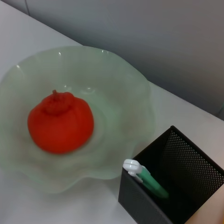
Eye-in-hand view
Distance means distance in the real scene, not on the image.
How far do you reckon pixel (131,164) is from pixel (188,134)?
7.0in.
What's the range from the camera to pixel (34,12)?
21.5in.
Please tell me the depth of the green-and-white stick at (144,178) as seen from the camera.
10.7in.
depth of pixel (131,164)
10.2in.
Along the viewing direction, how far away is pixel (149,180)?
10.9in.
For this image, determine the depth of pixel (112,119).
16.3in.
what depth is pixel (212,131) at
16.3in.
